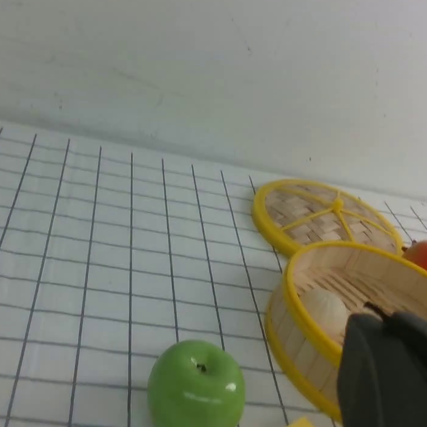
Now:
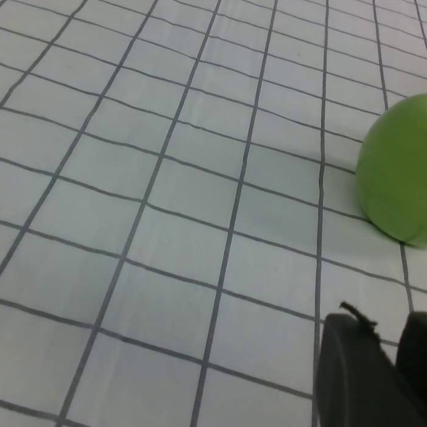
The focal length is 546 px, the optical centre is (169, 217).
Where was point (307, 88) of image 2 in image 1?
[118, 315]
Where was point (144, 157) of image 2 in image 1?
out of view
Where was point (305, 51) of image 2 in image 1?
[115, 278]
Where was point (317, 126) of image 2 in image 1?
[126, 351]
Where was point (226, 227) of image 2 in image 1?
out of view
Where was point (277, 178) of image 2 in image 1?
[97, 411]
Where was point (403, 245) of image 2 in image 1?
out of view
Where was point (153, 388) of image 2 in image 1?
out of view
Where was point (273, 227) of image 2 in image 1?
out of view
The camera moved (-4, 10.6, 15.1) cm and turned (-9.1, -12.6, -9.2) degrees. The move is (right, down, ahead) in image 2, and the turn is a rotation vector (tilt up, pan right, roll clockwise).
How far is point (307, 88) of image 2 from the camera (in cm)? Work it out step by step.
Match in image 1: (118, 315)
Lens distortion: small
Without the rotation = (118, 315) rotated by (9.1, 12.6, 9.2) degrees = (230, 228)
Shift in y = 228 − 88 = 140 px
Pixels from centre = 228 − 217 = 11 px
Depth = (focal length × move down − pixels from centre × move ahead) ÷ shift = (546 × 10.6 − 11 × 15.1) ÷ 140 = (5787.6 − 166.1) ÷ 140 = 5621.5 ÷ 140 = 40.2 cm
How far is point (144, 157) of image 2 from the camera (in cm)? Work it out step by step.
Match in image 1: out of view, so can't triangulate
Depth ≈ 31.1 cm
